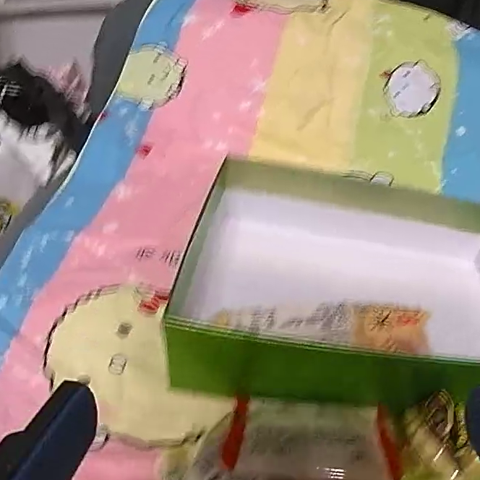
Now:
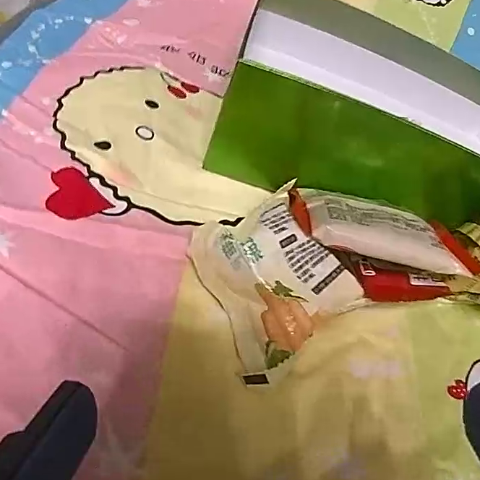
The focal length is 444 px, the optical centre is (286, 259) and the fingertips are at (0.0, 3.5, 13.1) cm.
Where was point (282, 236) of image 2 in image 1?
[210, 475]
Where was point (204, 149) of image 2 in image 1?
[172, 367]
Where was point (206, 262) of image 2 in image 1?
out of view
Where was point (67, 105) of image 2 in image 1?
[54, 344]
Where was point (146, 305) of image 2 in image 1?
out of view
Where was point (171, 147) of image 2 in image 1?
[141, 372]
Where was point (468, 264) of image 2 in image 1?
[394, 469]
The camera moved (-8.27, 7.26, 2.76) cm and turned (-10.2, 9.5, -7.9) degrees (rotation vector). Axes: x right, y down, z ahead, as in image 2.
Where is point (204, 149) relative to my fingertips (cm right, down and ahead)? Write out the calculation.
In image 1: (172, 367)
Lens distortion: small
With the camera's turn undone = (172, 367) rotated by (10.2, -9.5, 7.9) degrees = (84, 268)
Disparity in x = 84 - 204 = -120 px
Pixels from centre = 84 - 286 = -202 px
Depth = (focal length * move right - pixels from centre * move ahead) / disparity = (444 * (-8.27) - (-202) * 2.76) / (-120) = (-3671.88 - (-557.52)) / (-120) = -3114.36 / (-120) = 26.0 cm
Right of the camera: about -4.9 cm
Down from the camera: about -6.6 cm
Offset = (right, down, depth) - fingertips = (-4.9, -6.6, 26.0) - (0.0, 3.5, 13.1) = (-4.9, -10.1, 12.9) cm
Would the fingertips close on that exact spot? no
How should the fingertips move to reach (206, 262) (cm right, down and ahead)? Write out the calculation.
In image 1: out of view, so can't triangulate
Depth by eye: about 18.5 cm
Right of the camera = (x - centre x) * depth / focal length = (206 - 286) * 18.5 / 444 = -3.3 cm
Down from the camera = (y - centre y) * depth / focal length = (262 - 259) * 18.5 / 444 = 0.1 cm
Offset = (right, down, depth) - fingertips = (-3.3, 0.1, 18.5) - (0.0, 3.5, 13.1) = (-3.3, -3.4, 5.4) cm
Would the fingertips close on that exact spot? no
